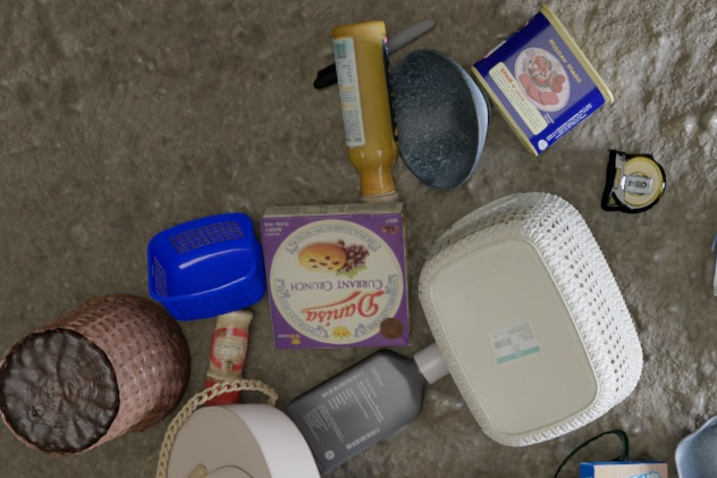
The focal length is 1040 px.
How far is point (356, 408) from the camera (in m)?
1.078
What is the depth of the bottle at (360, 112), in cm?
104.5
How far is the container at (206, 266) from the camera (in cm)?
107.5
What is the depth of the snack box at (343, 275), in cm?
106.7
